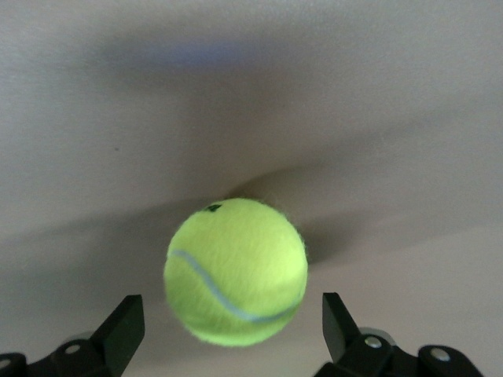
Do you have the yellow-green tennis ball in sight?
yes
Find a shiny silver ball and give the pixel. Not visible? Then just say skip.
skip
